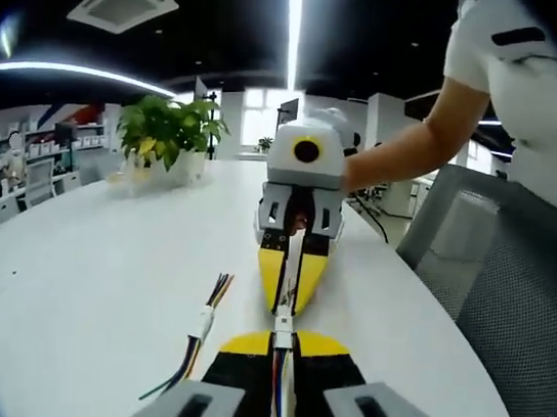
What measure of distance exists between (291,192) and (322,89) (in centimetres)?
588.3

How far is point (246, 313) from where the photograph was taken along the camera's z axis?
0.553 feet

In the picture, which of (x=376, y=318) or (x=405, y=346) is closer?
(x=405, y=346)

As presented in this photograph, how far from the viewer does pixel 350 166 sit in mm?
307

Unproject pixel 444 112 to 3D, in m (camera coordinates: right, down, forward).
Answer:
(0.265, -0.166, 0.247)

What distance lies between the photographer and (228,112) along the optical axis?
5.428m

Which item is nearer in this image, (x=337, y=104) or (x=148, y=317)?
(x=148, y=317)

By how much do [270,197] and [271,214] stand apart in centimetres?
1.9

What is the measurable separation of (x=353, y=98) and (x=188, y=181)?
19.658 feet

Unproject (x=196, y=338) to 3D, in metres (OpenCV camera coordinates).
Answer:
(-0.063, 0.095, 0.131)

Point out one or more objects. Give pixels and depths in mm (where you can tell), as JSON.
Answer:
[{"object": "white JST connector", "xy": [283, 325], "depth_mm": 116}, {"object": "potted plant", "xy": [169, 141], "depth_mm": 558}, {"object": "grey mesh chair", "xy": [504, 284]}, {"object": "white table", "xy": [74, 294]}]

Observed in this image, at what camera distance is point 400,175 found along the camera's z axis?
307 millimetres

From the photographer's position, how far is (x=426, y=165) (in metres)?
0.291

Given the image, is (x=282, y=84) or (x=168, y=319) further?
(x=282, y=84)

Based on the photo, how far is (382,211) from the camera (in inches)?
140.12

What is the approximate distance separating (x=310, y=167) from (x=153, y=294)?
0.200 meters

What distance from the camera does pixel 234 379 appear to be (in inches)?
2.22

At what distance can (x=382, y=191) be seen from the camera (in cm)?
355.2
